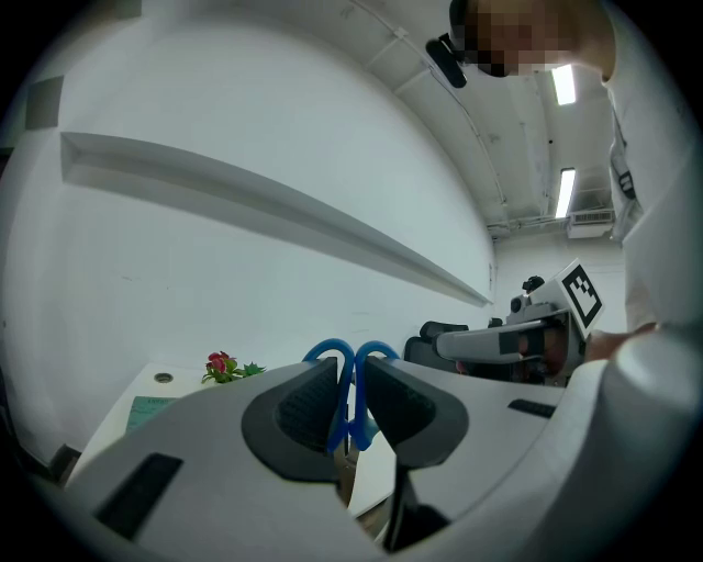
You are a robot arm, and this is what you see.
estimated 3D distance, the spot at (342, 171) to the spot at (219, 334)	821 mm
distance from the spot at (277, 267) to the spot at (233, 156)	428 mm
the spot at (219, 334) depth value	492 mm
the spot at (233, 156) vs the spot at (277, 267) farther	the spot at (277, 267)
est. distance the spot at (291, 133) to the spot at (360, 130)	467 mm
the spot at (310, 338) depth value	719 mm
